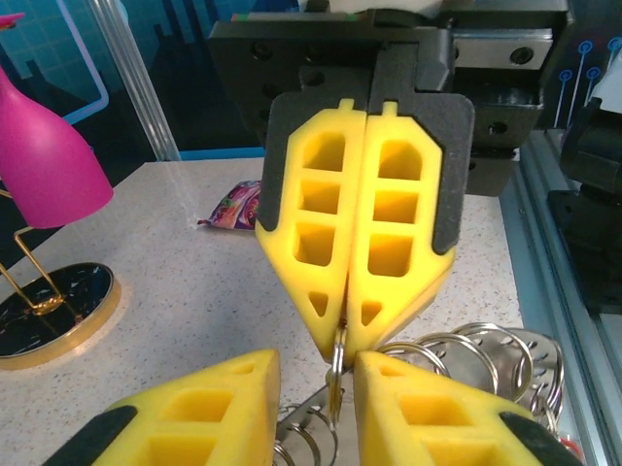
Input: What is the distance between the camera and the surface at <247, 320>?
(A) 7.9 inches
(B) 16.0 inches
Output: B
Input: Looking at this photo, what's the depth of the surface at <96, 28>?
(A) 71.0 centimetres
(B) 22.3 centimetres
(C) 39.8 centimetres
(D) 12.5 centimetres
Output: A
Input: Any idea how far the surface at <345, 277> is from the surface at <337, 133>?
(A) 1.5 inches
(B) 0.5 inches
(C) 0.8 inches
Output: A
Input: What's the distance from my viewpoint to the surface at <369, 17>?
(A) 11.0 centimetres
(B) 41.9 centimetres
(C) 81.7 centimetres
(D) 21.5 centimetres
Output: A
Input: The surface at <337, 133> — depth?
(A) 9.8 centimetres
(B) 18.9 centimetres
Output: A
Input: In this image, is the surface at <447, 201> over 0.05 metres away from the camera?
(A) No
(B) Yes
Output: B
